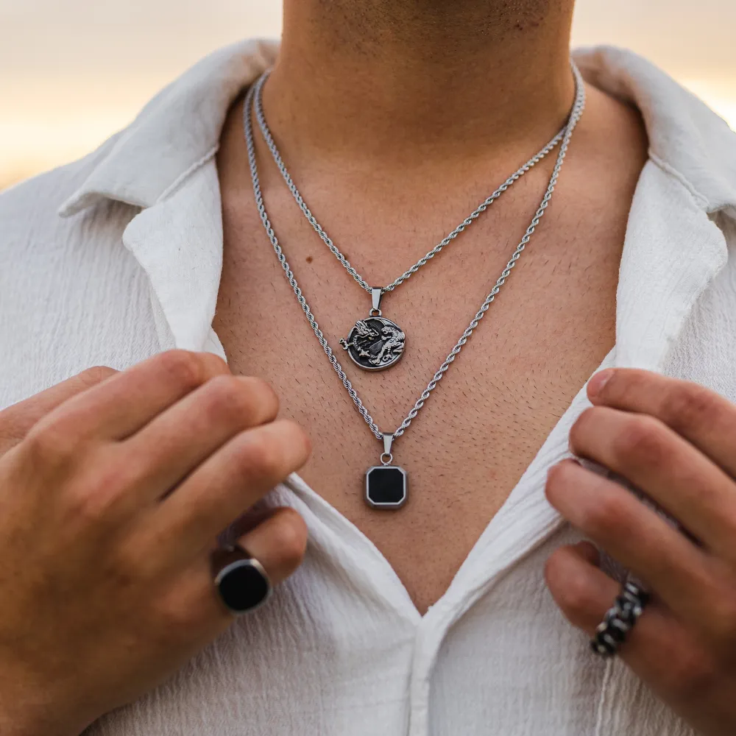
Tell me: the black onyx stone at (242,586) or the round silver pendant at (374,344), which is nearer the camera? It looks like the black onyx stone is nearer.
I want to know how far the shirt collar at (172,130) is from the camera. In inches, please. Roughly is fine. Looks like 19 inches.
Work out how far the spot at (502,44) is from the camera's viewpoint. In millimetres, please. The depth is 480 millimetres.
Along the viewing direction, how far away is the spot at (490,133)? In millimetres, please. Roughly 506 millimetres from the viewpoint.
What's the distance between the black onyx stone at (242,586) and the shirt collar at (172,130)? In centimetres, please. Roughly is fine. Approximately 23 centimetres.
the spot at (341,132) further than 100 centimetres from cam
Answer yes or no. No
